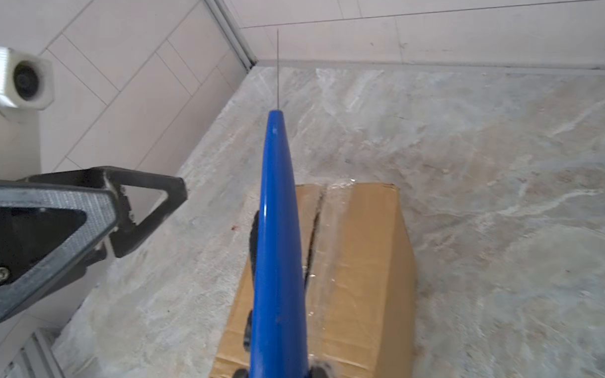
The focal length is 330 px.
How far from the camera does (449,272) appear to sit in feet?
1.280

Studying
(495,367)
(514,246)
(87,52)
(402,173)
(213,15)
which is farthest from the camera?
(213,15)

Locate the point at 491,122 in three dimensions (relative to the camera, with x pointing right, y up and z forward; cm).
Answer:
(24.8, 8.1, 47.2)

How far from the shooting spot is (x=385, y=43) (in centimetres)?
62.2

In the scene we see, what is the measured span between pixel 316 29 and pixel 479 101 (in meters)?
0.338

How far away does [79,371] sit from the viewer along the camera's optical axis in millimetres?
522

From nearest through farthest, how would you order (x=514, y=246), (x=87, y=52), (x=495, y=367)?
(x=495, y=367)
(x=514, y=246)
(x=87, y=52)

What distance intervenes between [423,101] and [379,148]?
99 millimetres

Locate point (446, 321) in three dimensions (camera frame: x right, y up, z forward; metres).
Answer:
(0.149, -0.131, 0.365)

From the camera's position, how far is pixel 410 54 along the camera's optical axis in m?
0.611

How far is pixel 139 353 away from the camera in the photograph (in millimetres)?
495

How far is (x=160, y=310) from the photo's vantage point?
0.525 meters

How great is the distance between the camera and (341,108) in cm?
60.9

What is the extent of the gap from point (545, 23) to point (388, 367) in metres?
0.462

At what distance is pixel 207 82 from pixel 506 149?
2.086ft

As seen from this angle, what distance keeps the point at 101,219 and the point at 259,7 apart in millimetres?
671

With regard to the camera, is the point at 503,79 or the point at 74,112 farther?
the point at 74,112

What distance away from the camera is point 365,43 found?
25.36 inches

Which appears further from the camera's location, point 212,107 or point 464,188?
point 212,107

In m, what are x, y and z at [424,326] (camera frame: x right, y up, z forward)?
(0.129, -0.138, 0.370)

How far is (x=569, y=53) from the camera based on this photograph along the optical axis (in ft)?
1.589

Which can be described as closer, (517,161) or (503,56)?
(517,161)

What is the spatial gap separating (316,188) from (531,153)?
28.5cm
